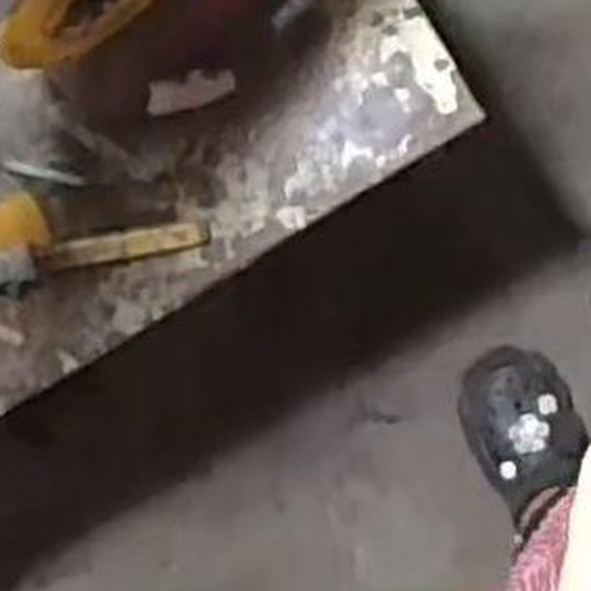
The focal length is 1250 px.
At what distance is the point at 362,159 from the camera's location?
88.9 centimetres

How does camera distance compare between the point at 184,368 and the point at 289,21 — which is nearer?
the point at 289,21

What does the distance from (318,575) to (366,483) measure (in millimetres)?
106

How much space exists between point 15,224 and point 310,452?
0.476m

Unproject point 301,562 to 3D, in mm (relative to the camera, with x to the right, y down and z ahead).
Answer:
(7, 275, 1316)

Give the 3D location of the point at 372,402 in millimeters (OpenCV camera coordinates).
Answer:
(81, 110, 1307)

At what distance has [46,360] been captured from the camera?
3.073 ft

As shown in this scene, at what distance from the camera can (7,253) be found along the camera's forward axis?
0.901 m

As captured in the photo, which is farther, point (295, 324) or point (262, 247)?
point (295, 324)

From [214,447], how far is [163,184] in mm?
458

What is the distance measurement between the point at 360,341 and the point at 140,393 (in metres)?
0.229

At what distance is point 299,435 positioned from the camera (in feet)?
4.267

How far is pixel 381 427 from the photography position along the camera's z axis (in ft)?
4.297

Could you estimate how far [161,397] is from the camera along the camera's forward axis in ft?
4.196

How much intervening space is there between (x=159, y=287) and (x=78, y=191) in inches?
3.76

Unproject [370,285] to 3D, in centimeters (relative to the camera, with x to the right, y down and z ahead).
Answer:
(7.8, -1.1, 129.6)

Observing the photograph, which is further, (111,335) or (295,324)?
(295,324)

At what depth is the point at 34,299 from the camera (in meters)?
0.942

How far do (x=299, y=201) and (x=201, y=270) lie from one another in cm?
8.9

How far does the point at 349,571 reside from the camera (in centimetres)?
131.2

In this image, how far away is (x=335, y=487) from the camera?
130.9 cm
